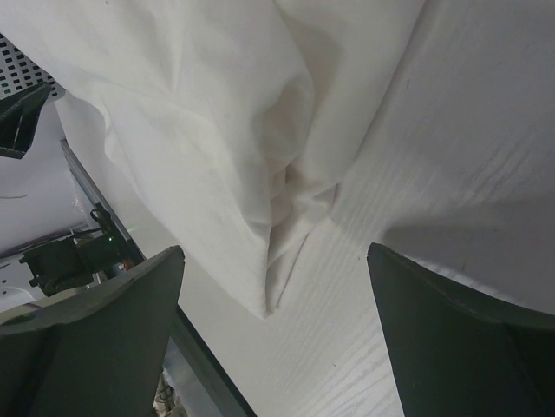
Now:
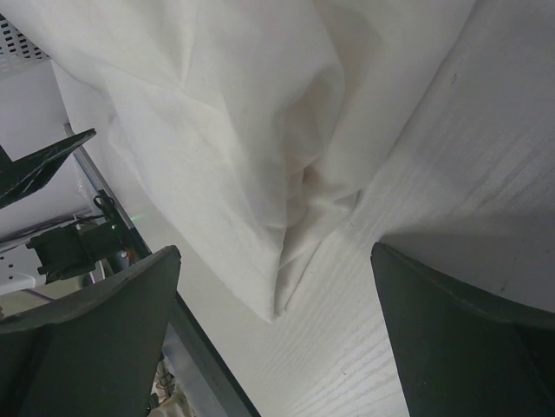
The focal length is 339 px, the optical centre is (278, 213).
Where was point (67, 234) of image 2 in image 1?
[63, 247]
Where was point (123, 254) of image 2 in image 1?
[120, 266]
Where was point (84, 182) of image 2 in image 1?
[81, 197]
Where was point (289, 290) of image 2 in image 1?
[279, 287]
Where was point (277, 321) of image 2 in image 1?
[270, 318]
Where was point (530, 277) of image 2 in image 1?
[484, 254]
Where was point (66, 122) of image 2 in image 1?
[62, 138]
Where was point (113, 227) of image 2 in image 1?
[110, 239]
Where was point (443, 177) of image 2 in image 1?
[406, 169]
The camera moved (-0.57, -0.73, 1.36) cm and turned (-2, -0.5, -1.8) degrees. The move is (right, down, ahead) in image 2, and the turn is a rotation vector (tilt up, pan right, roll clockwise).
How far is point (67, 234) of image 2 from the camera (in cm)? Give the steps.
In image 1: (63, 247)
Lens distortion: small
Corrected for the turn = (63, 247) rotated by (2, 0.5, 1.8) degrees = (67, 228)
Shift in y = 228 − 234 = -6 px, too small to triangulate
Depth ≈ 57.7 cm
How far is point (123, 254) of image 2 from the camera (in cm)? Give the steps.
In image 1: (120, 266)
Lens distortion: small
Corrected for the turn = (120, 266) rotated by (2, 0.5, 1.8) degrees = (123, 249)
Shift in y = 249 − 254 = -5 px, too small to triangulate
Depth ≈ 66.2 cm
